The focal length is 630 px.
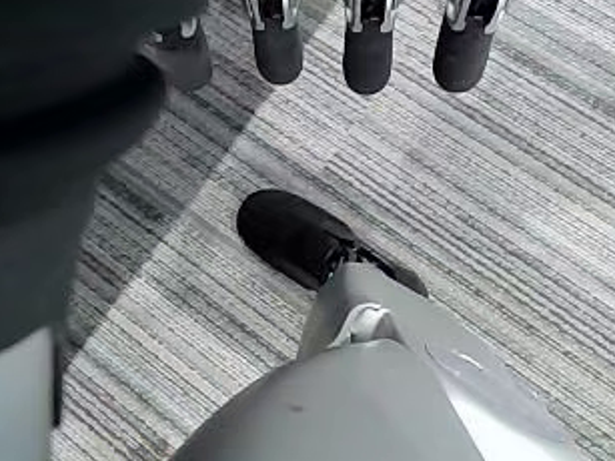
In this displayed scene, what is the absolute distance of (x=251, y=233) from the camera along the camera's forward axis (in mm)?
546

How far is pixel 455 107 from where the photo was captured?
0.55 metres

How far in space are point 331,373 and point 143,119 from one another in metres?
0.11

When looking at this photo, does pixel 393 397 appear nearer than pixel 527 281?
Yes

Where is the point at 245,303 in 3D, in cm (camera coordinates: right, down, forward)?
(-5.3, 6.3, 55.4)

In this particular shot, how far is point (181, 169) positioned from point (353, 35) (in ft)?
1.34

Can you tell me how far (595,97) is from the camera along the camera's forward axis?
54.2 centimetres

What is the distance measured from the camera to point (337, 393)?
0.509 ft

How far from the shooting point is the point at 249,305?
21.81 inches

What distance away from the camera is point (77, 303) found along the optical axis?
0.57 metres

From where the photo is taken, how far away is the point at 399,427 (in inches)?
5.94

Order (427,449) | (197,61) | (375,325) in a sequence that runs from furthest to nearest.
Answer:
(375,325), (197,61), (427,449)

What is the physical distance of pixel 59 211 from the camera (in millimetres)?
67

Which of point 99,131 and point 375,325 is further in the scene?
point 375,325

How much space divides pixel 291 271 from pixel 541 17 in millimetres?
319

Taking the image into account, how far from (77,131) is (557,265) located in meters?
0.53

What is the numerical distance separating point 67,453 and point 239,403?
1.563 feet

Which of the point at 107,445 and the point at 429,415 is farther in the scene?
the point at 107,445

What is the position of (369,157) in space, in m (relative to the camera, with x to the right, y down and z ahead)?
(0.055, -0.065, 0.556)

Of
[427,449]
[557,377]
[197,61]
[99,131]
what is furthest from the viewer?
[557,377]

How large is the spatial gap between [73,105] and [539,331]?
52.4cm

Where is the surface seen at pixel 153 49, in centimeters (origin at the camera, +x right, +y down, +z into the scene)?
(-3.7, -4.4, 15.1)

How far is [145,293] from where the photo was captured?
1.853ft
